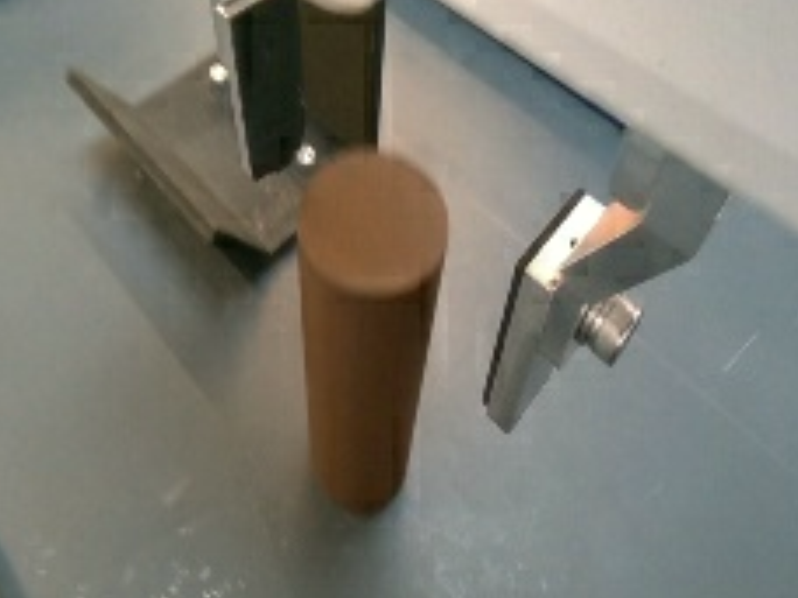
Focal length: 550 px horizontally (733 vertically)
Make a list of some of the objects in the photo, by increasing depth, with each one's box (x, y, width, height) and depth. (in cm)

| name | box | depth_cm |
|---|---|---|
| brown wooden cylinder | [298, 150, 150, 361] | 13.9 |
| dark metal bracket | [66, 0, 319, 255] | 30.0 |

